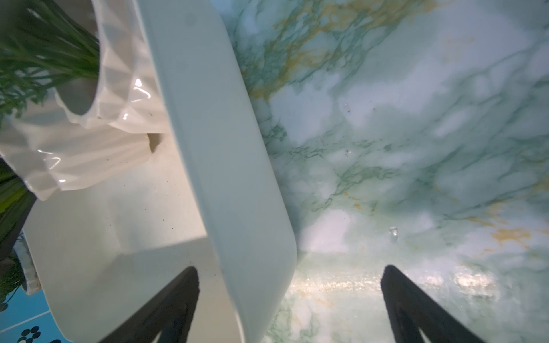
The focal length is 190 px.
The white pot at [126, 105] is positioned to the gripper's left.
For the fingers to point right at the white pot at [126, 105], the wrist-cam view says move up.
